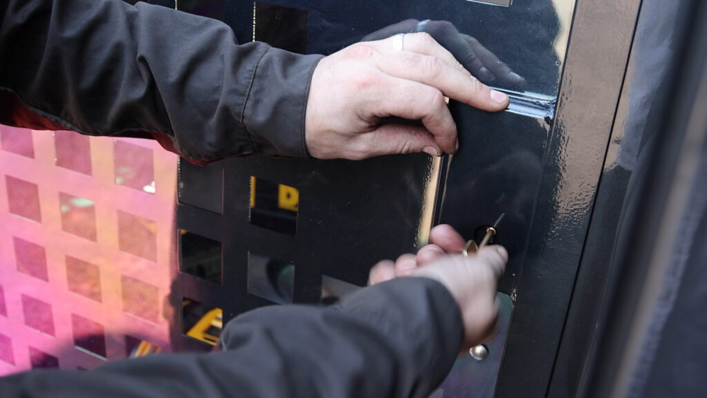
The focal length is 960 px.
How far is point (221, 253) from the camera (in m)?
1.127
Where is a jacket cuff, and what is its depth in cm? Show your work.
Position in the image: (413, 325)
Edges: (374, 285), (451, 365)
Size in pixels = sqrt((451 - 374)^2 + (365 - 285)^2) = 111 px
True size ≈ 9.5 cm
Distance from the camera = focal length * true size / size in pixels = 960 * 9.5 / 111 = 82.2 cm
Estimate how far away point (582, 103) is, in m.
0.864
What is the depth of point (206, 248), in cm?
113.5
